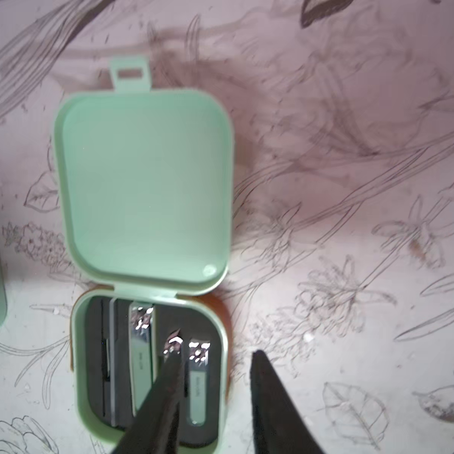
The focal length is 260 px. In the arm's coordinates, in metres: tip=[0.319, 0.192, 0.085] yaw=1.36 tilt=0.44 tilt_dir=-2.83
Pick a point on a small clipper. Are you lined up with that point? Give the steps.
Small clipper: at (198, 361)
Spot straight below the gripper: (244, 294)
Gap right in the image ≈ -0.027 m
Gap up in the image ≈ -0.040 m
Image right, in the arm's axes = (cos(yaw), sin(yaw)) = (cos(1.36), sin(1.36)) = (0.209, 0.978)
Image up, in the arm's axes = (-sin(yaw), cos(yaw)) = (-0.978, 0.209)
Move = gap right · image right + gap up · image up = -0.027 · (0.209, 0.978) + (-0.040) · (-0.978, 0.209) = (0.033, -0.035) m
Goal = tip + move = (0.319, 0.192) + (0.033, -0.035) = (0.352, 0.157) m
Distance to move = √(0.033² + (-0.035)²) = 0.048 m
Lined up (within 0.02 m)? 0.048 ≥ 0.02, so no
